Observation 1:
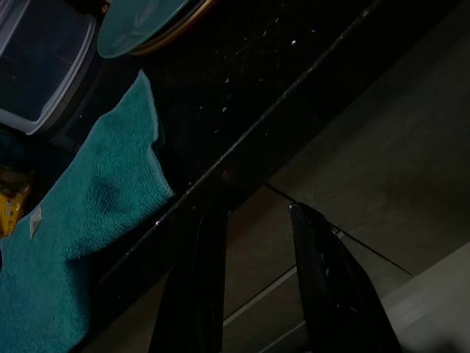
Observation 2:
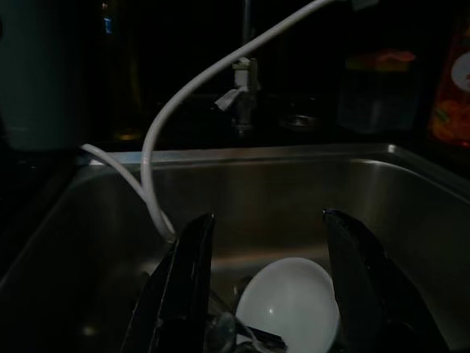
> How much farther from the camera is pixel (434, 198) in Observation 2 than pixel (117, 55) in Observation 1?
8.3 inches
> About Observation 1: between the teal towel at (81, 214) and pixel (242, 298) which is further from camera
Pixel (242, 298)
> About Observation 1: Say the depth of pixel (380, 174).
12.0 inches
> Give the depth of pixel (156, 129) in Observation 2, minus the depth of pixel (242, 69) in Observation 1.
6.8 inches
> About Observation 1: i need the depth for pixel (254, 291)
16.0 inches
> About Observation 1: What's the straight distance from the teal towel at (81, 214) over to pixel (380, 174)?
10.8 inches
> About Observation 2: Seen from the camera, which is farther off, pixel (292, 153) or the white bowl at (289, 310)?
Pixel (292, 153)
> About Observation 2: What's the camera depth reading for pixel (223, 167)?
20.1 inches
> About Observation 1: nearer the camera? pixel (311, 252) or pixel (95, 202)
Pixel (311, 252)
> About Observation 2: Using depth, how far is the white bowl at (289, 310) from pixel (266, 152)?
9.3 inches
